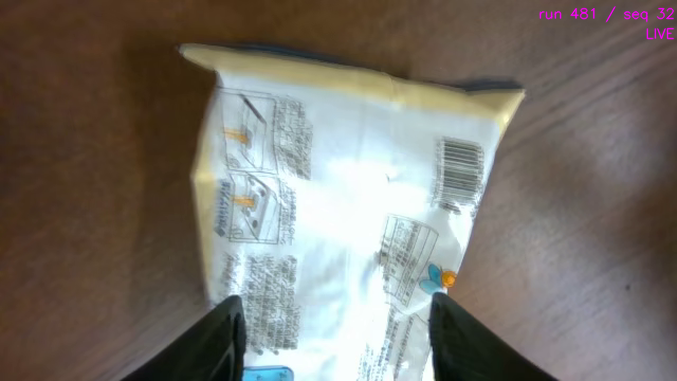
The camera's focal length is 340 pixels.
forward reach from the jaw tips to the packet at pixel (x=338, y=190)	0.04 meters.
